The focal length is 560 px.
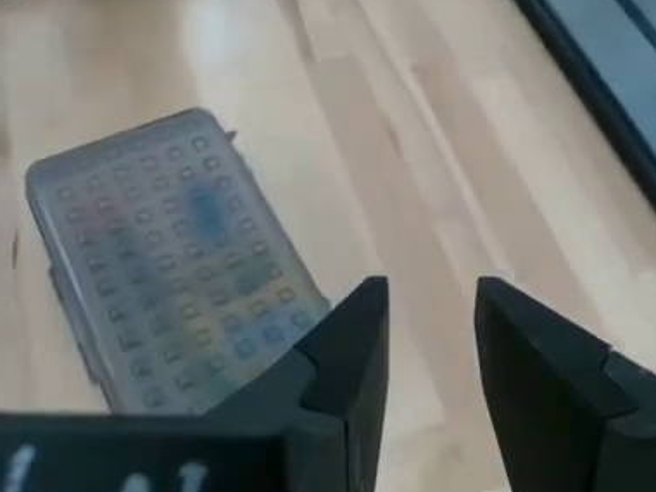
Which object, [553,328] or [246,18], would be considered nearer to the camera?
[553,328]

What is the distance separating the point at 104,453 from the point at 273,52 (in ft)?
1.627

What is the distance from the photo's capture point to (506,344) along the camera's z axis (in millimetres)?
84

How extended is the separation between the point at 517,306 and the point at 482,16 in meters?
0.533

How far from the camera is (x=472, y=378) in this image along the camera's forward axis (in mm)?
370

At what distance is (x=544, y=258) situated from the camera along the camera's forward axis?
41.8cm

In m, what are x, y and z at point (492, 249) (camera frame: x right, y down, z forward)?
(0.128, 0.003, 0.419)

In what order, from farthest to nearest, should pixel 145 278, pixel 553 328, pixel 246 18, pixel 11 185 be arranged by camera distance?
pixel 246 18 > pixel 11 185 > pixel 145 278 > pixel 553 328

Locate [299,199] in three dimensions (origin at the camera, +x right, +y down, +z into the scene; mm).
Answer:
(-20, -35, 423)

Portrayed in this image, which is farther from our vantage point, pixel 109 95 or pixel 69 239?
pixel 109 95

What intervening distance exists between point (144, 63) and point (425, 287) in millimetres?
300

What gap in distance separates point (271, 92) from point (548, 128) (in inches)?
9.74

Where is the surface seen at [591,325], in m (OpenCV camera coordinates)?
(0.193, 0.058, 0.392)

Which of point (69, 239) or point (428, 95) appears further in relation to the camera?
point (428, 95)

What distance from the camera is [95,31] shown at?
0.490m

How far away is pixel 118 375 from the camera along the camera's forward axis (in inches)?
11.75

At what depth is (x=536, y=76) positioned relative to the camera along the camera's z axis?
1.680 feet

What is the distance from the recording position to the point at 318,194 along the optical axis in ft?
1.404

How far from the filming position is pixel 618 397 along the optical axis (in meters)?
0.061

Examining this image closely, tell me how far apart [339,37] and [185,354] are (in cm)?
33.7

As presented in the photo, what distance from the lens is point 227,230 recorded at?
34.1 centimetres

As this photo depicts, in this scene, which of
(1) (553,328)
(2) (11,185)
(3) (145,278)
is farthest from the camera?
(2) (11,185)

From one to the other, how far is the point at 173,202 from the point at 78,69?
20.0 centimetres
